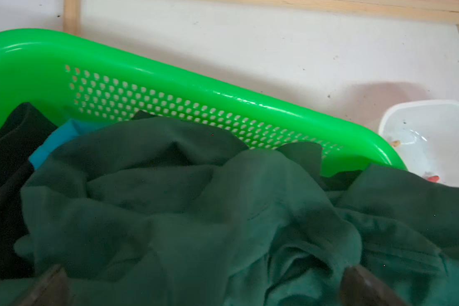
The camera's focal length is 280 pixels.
[INFO] the turquoise shirt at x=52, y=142 forward offset from the fingertips along the gripper's axis: 11.7 centimetres
[INFO] the turquoise shirt left/right of gripper: left
